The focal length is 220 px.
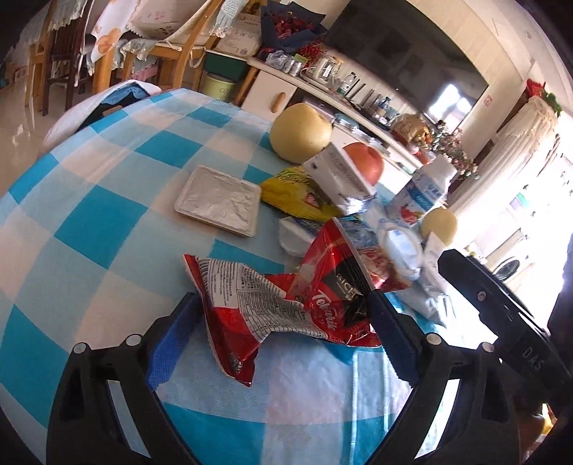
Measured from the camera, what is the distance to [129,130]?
0.176 metres

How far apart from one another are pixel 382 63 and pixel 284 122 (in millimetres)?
1467

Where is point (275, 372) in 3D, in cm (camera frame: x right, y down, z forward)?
(-0.4, 8.2, 11.1)

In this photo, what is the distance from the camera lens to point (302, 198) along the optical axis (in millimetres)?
183

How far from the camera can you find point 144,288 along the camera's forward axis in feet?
0.345

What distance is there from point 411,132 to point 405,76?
0.439 m

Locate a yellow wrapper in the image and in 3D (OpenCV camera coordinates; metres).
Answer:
[294, 197], at (0.009, -0.031, 0.186)

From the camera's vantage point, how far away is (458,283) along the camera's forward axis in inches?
3.87

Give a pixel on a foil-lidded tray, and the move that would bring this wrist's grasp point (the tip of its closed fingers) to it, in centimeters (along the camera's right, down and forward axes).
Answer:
(218, 206), offset (-4.9, -5.6, 3.2)

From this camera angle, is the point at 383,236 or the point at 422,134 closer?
the point at 383,236

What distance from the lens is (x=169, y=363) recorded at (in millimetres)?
69

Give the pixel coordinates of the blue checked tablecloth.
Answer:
[90,222]

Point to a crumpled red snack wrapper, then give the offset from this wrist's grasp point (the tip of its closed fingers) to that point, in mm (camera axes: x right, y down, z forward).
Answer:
(258,308), offset (-12, 3, -24)

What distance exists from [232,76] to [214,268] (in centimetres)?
143.5

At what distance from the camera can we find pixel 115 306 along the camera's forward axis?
0.090 metres

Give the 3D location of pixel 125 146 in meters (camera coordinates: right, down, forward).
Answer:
(-0.153, -0.084, 0.160)

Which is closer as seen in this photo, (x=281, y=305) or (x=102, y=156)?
(x=281, y=305)

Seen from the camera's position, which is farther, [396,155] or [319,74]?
[396,155]

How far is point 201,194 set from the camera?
0.161m

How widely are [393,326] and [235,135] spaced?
27.1 cm

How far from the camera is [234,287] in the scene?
0.359ft
